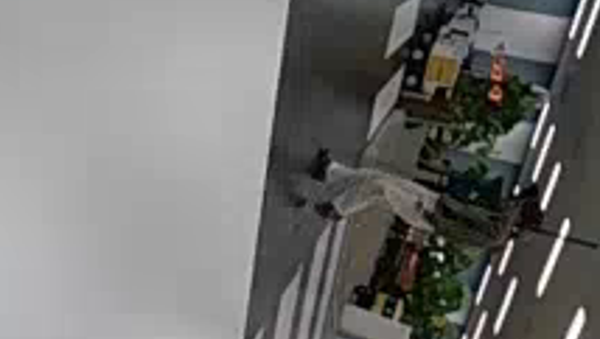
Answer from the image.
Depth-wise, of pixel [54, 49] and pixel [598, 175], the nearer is pixel [54, 49].
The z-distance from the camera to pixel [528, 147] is 1087 cm.
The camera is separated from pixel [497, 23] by 1131 cm.
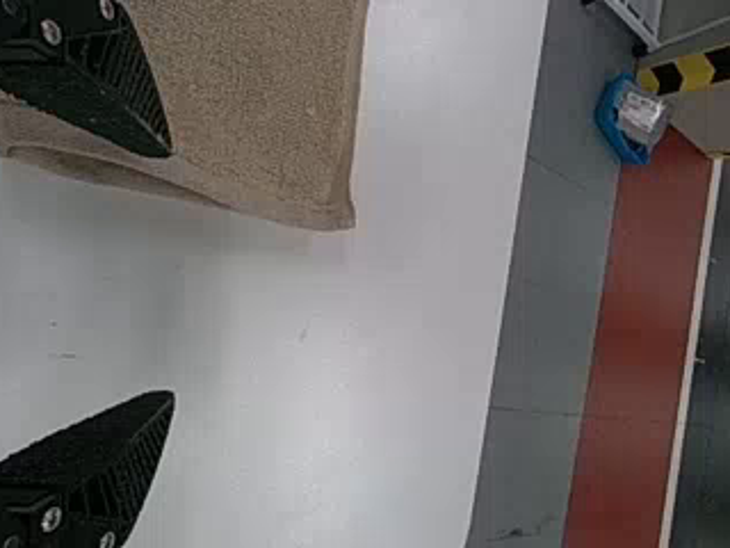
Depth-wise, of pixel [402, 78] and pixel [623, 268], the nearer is pixel [402, 78].
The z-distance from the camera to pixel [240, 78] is 23 cm.
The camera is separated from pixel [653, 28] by 191 cm.
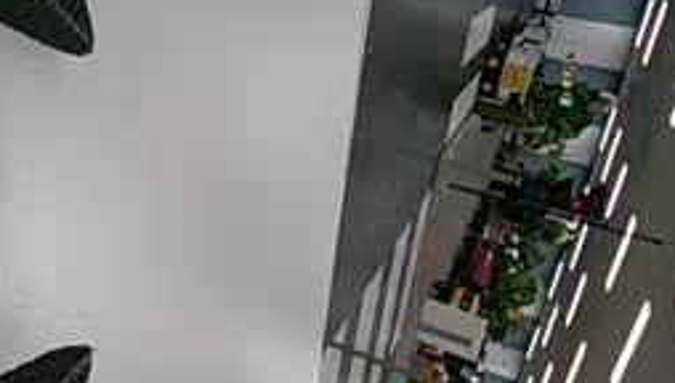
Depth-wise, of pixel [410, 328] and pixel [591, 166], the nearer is pixel [410, 328].
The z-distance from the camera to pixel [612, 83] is 1076 cm.
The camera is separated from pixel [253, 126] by 35 cm.
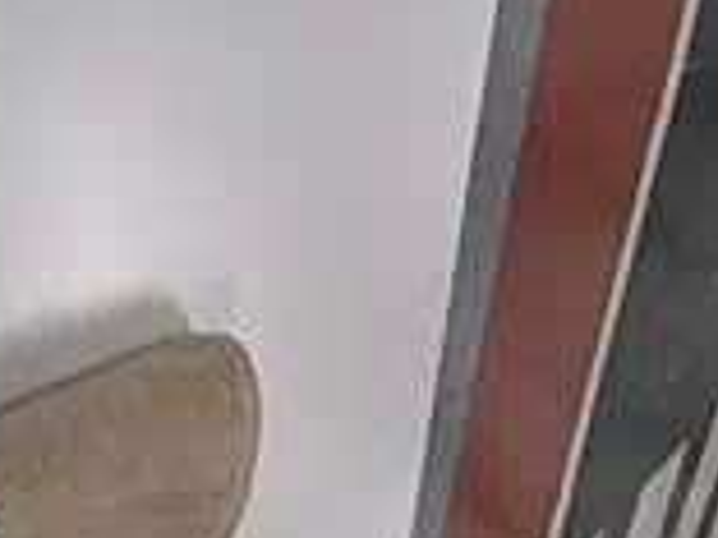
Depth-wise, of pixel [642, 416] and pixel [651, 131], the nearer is pixel [651, 131].
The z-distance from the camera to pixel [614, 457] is 391 cm.
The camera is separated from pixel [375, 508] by 57 cm.
